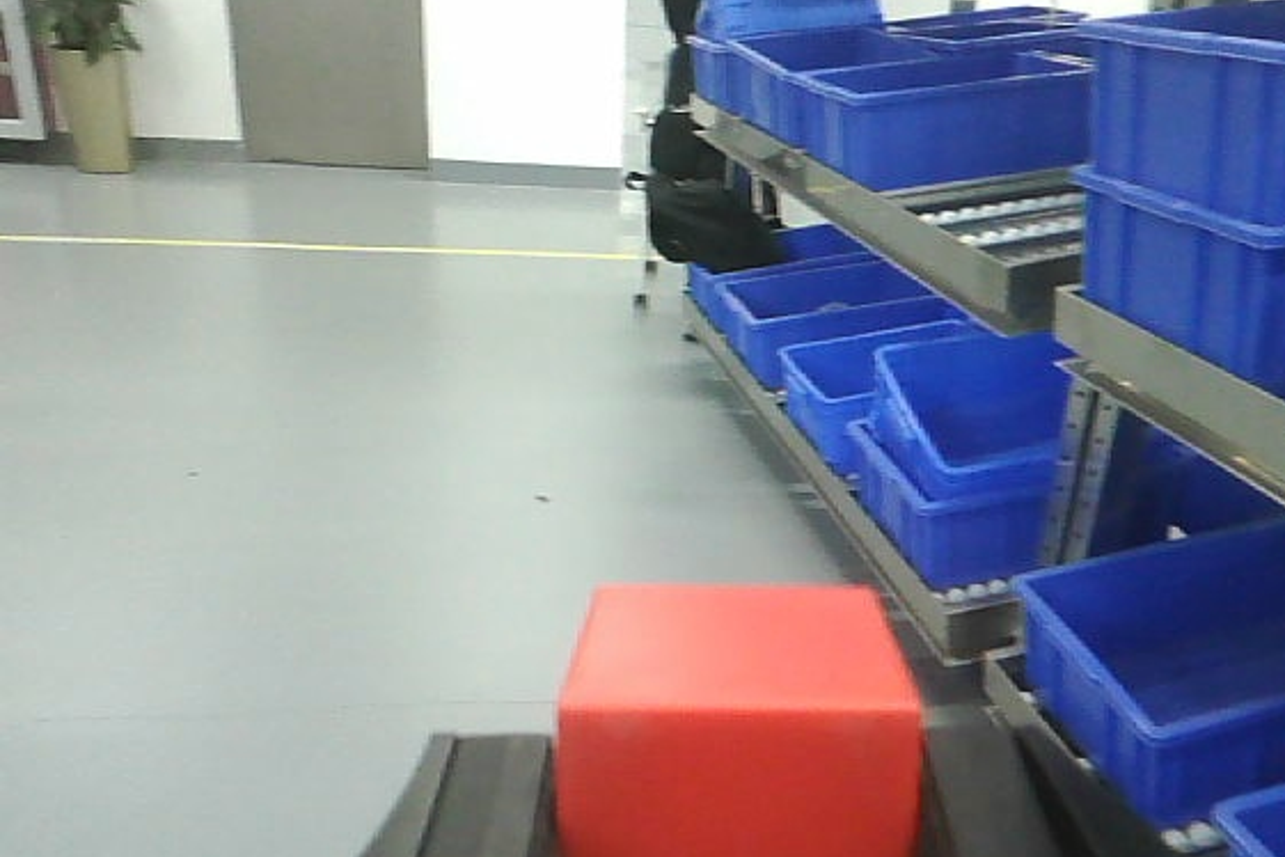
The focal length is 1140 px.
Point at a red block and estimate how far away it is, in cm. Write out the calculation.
Location: (740, 755)
Edges: (557, 802), (917, 802)
Size in the image = 917 - 557 = 360 px
Physical size ≈ 3.3 cm
Distance from the camera = focal length · physical size / size in the image = 1140 · 3.3 / 360 = 10.4 cm
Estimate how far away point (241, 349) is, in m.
3.193
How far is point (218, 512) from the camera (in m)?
2.303
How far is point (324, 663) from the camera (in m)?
1.849
